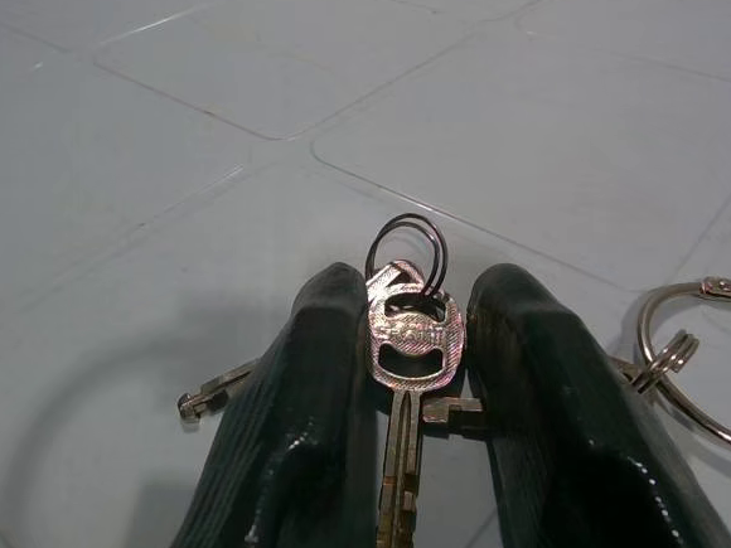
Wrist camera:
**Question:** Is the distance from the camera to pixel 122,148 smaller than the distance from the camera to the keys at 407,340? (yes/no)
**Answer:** no

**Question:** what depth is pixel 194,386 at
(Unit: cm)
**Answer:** 10.1 cm

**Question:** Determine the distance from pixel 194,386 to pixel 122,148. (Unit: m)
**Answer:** 0.089 m

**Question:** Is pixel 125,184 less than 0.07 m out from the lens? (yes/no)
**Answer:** no

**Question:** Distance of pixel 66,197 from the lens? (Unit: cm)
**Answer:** 14.0 cm

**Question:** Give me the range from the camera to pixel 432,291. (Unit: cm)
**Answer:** 11.6 cm

